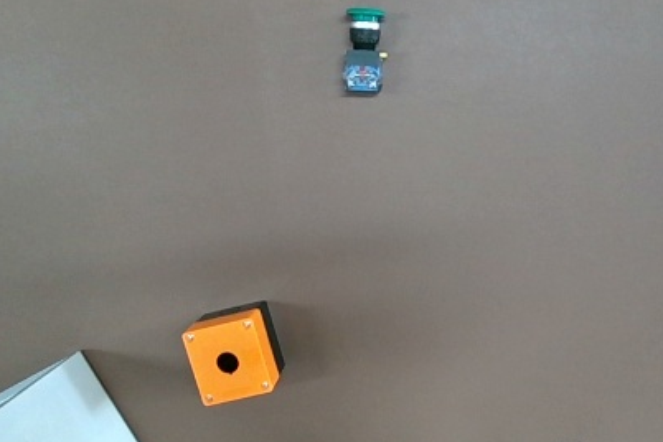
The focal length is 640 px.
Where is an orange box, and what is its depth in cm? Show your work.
Pixel: (231, 345)
Edge pixels: (222, 311), (246, 397)
Apparent size = √((246 − 222)² + (397 − 311)²) = 89 px
Actual size ≈ 8.8 cm
Distance from the camera = focal length × actual size ÷ apparent size = 640 × 8.8 ÷ 89 = 63.3 cm
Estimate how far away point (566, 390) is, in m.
0.691
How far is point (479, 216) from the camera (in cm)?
65.9
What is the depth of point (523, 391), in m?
0.692
